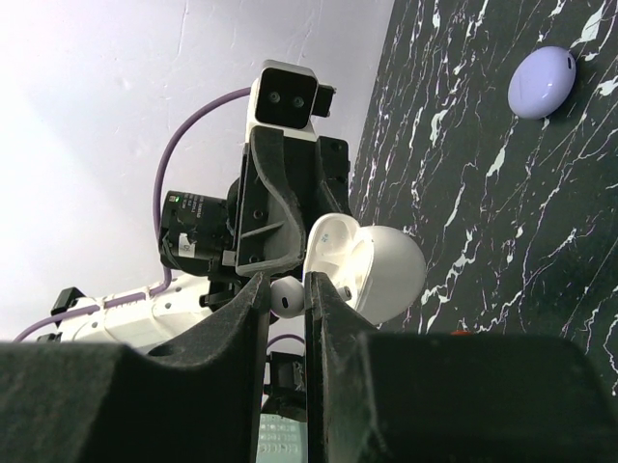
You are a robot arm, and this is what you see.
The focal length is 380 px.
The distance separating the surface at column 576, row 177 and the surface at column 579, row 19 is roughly 11.2 centimetres.
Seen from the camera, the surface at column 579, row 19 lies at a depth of 26.0 centimetres.
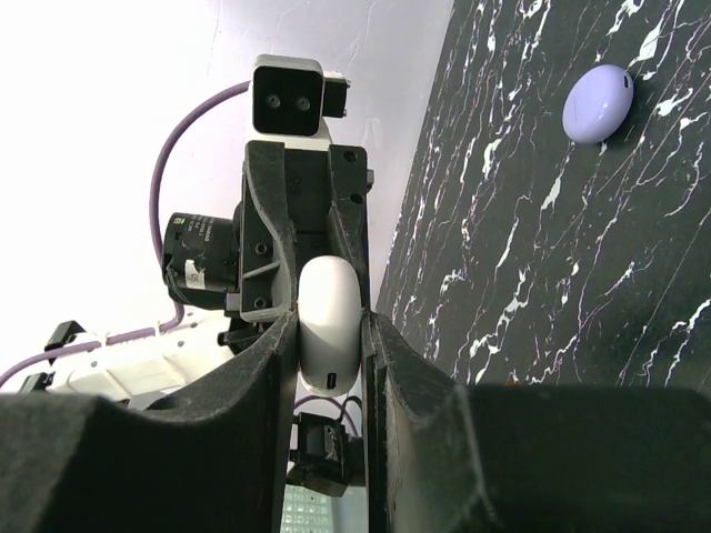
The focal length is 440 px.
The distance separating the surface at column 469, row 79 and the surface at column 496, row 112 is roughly 10.6 centimetres.
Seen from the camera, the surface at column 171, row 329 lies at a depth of 38.9 centimetres.
